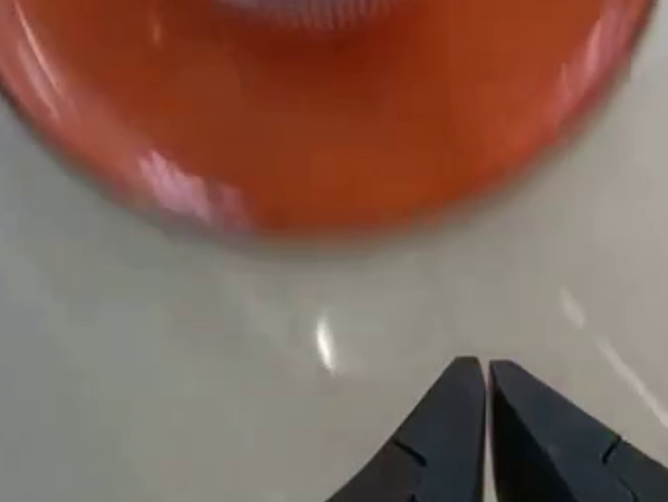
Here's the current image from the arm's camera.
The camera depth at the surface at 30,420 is 26.4 centimetres.
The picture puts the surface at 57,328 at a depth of 26.9 centimetres.
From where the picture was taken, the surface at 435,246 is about 24.9 centimetres away.
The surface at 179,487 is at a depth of 25.0 centimetres.
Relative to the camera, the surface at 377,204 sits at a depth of 22.7 centimetres.
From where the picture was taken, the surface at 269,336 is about 25.5 centimetres away.
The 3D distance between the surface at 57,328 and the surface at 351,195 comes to 13.0 centimetres.
